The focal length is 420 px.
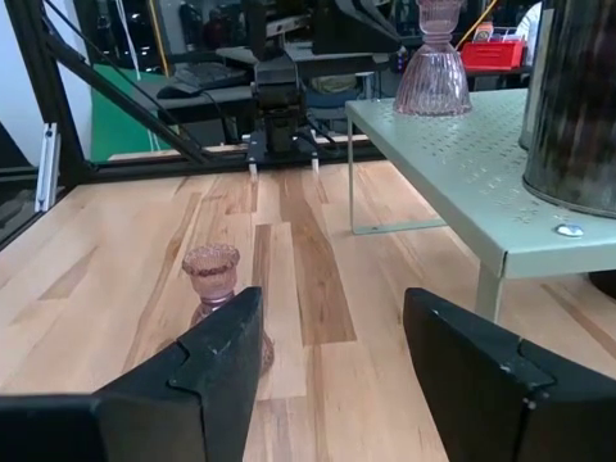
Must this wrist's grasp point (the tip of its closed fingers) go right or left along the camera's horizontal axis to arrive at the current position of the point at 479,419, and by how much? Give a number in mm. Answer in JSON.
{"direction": "right", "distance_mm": 21}

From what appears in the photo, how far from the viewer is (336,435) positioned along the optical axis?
0.843 feet

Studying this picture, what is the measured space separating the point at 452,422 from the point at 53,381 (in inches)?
12.94

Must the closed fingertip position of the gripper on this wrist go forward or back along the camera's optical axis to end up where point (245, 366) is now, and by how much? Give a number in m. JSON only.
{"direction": "back", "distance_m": 0.027}

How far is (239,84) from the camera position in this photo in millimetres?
1154

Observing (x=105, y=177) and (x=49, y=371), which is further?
(x=105, y=177)

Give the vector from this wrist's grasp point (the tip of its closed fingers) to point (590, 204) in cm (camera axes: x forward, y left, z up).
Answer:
(5.7, -10.4, 3.0)

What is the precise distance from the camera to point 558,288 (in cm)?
37.7

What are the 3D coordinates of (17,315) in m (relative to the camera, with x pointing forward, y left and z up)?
(0.390, 0.278, -0.080)

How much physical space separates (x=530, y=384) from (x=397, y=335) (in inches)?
11.25

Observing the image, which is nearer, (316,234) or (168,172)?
(316,234)

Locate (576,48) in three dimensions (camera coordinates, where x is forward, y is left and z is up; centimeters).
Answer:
(15.7, -10.1, 6.8)

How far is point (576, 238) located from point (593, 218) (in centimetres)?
2.0

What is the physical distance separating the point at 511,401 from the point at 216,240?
46.5 cm

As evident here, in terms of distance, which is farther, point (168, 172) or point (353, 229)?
point (168, 172)

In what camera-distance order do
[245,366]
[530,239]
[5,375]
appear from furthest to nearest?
[5,375] → [530,239] → [245,366]

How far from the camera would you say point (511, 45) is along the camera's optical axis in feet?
6.09

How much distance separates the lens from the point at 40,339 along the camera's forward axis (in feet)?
1.17

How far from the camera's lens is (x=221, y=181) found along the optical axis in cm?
69.2

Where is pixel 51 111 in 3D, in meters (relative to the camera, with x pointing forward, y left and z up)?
(0.656, 0.409, 0.192)

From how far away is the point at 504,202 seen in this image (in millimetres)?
185

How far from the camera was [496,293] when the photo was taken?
0.524 ft

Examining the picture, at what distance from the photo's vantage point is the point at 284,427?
26.4cm

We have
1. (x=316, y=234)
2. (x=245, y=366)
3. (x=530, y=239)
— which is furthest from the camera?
(x=316, y=234)

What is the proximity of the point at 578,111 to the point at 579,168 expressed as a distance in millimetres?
22

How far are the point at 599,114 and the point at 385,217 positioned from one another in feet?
1.24

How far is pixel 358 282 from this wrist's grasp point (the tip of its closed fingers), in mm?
300
